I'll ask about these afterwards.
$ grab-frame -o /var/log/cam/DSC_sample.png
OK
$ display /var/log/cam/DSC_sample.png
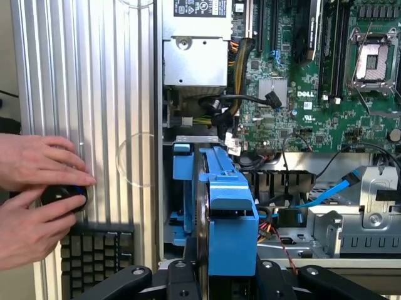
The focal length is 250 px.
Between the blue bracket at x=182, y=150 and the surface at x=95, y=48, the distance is 272 mm.
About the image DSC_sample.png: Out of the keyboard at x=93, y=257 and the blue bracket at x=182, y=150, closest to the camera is the blue bracket.
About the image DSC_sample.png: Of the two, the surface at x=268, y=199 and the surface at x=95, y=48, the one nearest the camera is the surface at x=268, y=199.
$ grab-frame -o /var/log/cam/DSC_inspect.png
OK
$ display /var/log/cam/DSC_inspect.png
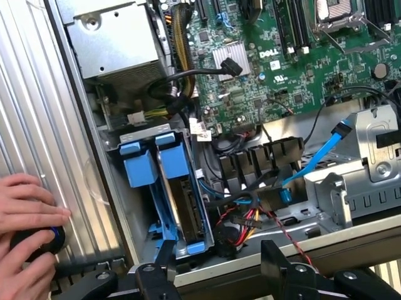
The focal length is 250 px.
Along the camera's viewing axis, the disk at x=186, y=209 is 229 mm out.
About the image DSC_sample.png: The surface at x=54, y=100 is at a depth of 417 mm.
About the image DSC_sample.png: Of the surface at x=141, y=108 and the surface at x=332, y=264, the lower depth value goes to the surface at x=332, y=264.
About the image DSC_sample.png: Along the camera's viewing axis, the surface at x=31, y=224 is 330 mm out.
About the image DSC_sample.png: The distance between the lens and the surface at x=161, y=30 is 233 mm.
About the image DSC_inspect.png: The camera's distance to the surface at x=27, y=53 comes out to 354 mm.
